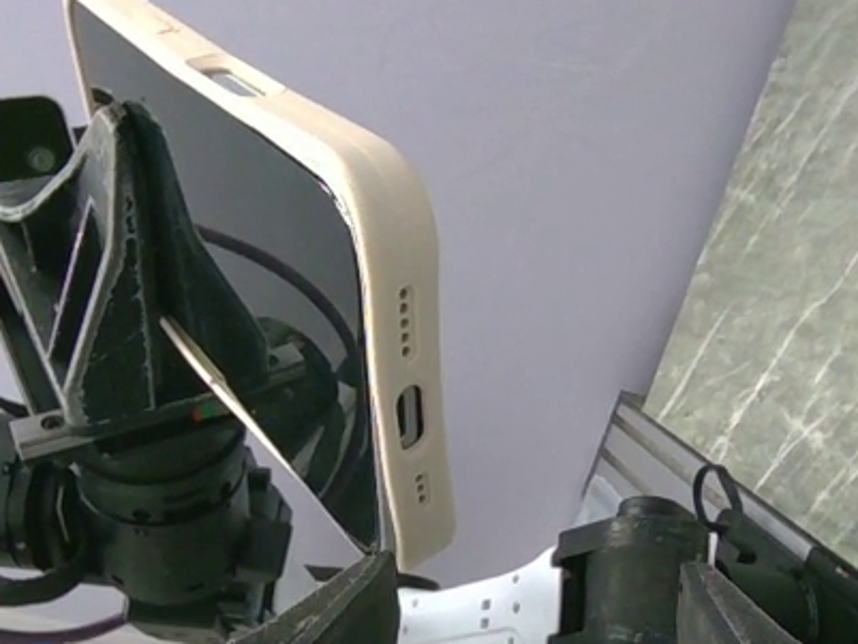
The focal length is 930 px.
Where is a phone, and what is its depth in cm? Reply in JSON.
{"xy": [302, 189], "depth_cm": 13.6}
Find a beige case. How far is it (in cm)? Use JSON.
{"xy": [354, 161], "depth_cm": 12.5}
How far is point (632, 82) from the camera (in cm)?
67.1
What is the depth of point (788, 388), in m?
0.580
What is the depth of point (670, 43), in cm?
66.8
